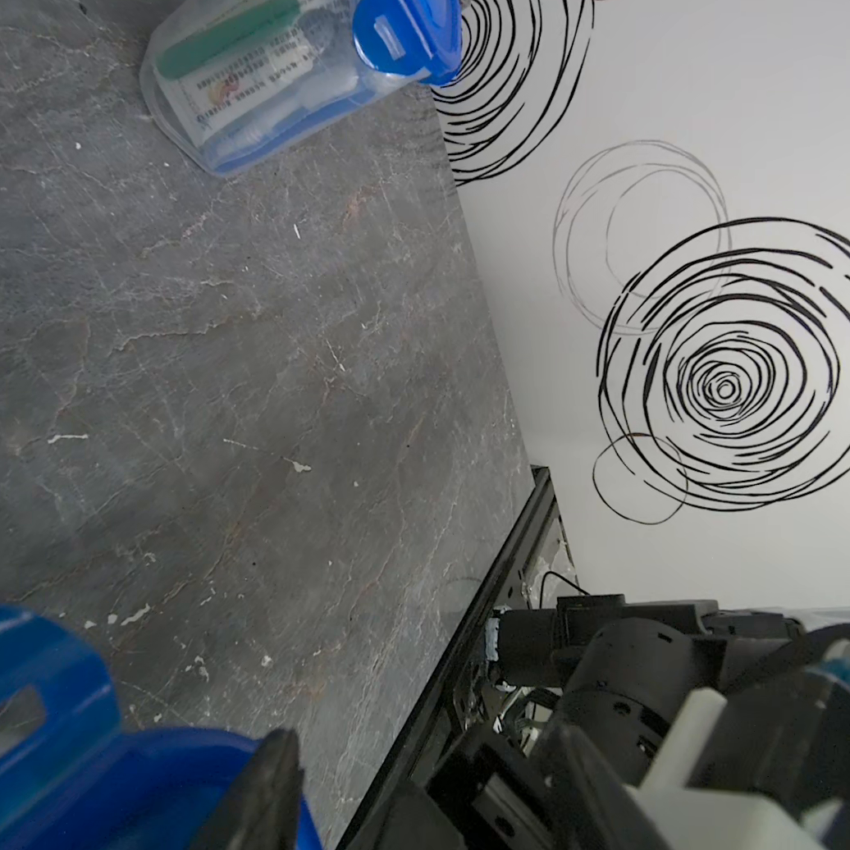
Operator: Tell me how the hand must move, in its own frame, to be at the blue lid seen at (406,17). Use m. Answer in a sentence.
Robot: The hand-frame displacement from the fingertips to the blue lid seen at (406,17) is 0.005 m to the left, 0.127 m up and 0.204 m forward.
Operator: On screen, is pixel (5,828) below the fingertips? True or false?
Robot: True.
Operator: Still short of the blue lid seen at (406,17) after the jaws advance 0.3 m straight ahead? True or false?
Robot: False.
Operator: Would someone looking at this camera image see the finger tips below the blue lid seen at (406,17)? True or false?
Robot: True.
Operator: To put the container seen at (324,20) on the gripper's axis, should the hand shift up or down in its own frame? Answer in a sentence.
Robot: To aim directly at the container seen at (324,20), the end effector must shift, in its own frame, up.
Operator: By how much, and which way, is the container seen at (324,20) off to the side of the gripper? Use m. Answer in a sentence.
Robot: In the left-right direction, the container seen at (324,20) is displaced from the claw by 0.040 m to the left.
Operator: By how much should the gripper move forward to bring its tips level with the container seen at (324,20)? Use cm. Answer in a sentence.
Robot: Moving straight along its axis, the tool tip reaches the level of the container seen at (324,20) after 21.8 cm.
